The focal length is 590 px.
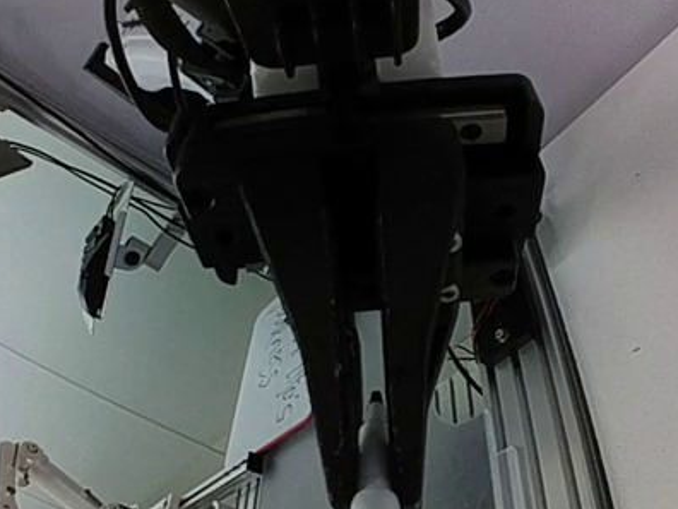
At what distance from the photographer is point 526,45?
621 millimetres

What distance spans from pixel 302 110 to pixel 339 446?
8.5 cm

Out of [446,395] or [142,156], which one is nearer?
[446,395]

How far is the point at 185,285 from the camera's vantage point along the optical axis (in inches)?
56.99

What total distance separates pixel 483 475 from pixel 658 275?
228 mm

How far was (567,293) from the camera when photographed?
52.5 centimetres

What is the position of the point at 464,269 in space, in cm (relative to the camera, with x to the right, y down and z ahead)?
(3.7, 0.4, 17.0)

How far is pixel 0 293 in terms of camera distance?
148.2cm

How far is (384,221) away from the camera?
0.13 metres

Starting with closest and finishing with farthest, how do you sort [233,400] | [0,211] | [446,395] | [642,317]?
1. [642,317]
2. [446,395]
3. [0,211]
4. [233,400]

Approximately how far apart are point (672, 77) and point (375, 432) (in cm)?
57.7

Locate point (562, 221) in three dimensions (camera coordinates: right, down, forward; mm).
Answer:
(232, -35, 584)

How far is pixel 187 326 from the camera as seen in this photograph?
1.53 metres

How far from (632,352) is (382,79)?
36.3 centimetres

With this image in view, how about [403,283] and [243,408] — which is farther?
[243,408]

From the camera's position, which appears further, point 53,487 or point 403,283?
point 53,487

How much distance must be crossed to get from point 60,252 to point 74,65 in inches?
33.78

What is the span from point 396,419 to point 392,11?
3.14 inches

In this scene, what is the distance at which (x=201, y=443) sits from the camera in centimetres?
185.4

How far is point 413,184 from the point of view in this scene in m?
0.13

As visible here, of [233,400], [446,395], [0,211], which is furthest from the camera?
[233,400]

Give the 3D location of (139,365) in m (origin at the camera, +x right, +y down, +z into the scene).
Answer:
(-0.582, 0.321, 1.634)

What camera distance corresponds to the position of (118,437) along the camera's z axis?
1861 mm
